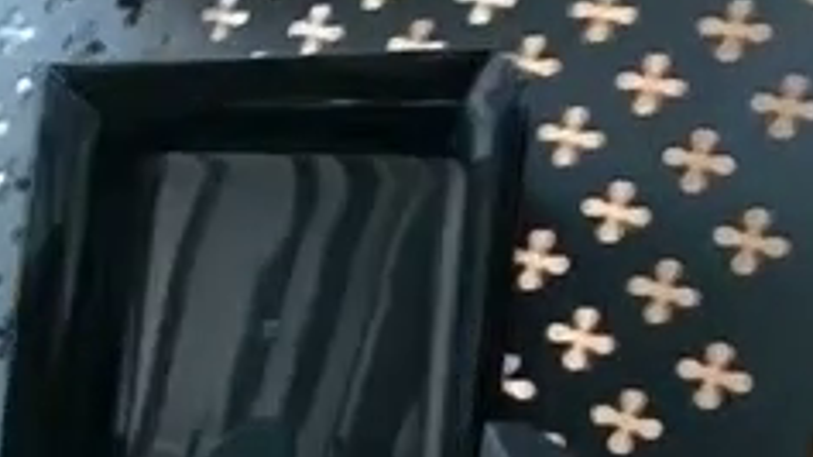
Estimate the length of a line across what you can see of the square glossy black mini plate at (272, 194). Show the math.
Real span ≈ 6.2 cm
Opposite edges: (17, 296), (497, 353)
Apparent span = √((497 - 17)² + (353 - 296)²) = 483 px
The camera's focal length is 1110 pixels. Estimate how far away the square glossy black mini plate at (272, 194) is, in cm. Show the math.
Depth = focal length × real span / apparent span = 1110 × 6.2 / 483 = 14.2 cm
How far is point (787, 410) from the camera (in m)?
0.124
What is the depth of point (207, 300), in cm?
14.4
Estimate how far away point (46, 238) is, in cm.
14.5
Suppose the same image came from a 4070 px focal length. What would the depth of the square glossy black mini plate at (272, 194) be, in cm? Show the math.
Depth = focal length × real span / apparent span = 4070 × 6.2 / 483 = 52.2 cm
